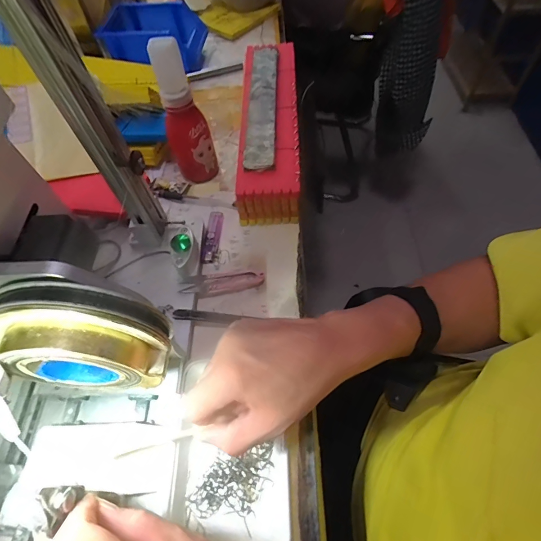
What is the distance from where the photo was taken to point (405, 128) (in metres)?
1.10

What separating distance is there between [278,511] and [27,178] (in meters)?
0.44

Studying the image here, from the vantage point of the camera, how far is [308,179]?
2.443 ft

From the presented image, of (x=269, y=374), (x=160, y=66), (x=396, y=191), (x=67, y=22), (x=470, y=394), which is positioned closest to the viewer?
(x=269, y=374)

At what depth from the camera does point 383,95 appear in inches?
37.50

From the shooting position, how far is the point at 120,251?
1.531 feet

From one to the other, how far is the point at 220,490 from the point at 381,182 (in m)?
1.29

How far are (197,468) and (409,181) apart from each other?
1.34 m

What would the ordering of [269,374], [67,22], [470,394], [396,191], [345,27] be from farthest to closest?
[396,191]
[345,27]
[67,22]
[470,394]
[269,374]

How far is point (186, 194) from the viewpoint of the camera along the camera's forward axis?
53.3 cm

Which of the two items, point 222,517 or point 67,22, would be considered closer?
point 222,517

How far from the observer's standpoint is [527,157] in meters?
1.23

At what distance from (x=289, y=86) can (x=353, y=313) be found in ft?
1.29

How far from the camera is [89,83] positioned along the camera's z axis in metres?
0.31

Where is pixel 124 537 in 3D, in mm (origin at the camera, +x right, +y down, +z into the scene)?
(-90, 164, 221)

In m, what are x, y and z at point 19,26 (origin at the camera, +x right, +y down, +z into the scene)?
(-0.173, -0.168, 0.248)

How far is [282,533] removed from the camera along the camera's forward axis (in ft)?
1.00

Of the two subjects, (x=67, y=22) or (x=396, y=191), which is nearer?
(x=67, y=22)

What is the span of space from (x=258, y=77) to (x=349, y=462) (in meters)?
0.57

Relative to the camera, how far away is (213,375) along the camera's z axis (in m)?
0.27

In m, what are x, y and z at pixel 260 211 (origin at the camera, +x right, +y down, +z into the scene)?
(-0.013, -0.078, 0.477)

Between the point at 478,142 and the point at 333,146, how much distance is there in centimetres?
53.1

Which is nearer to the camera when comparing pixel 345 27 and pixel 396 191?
pixel 345 27
